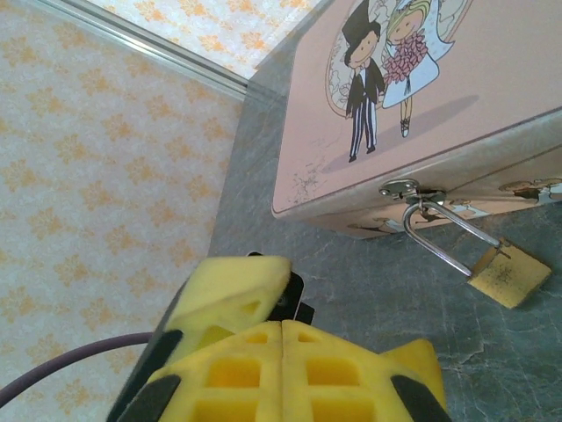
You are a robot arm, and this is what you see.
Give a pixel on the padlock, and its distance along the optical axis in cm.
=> (x=507, y=274), 17 cm
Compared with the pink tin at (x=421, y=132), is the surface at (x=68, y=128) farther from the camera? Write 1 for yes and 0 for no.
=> 1
